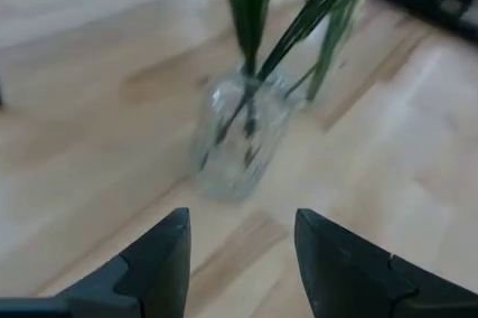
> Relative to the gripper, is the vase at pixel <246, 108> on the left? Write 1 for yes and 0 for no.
0
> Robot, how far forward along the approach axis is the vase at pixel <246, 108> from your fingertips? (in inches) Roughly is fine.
approx. 5 in
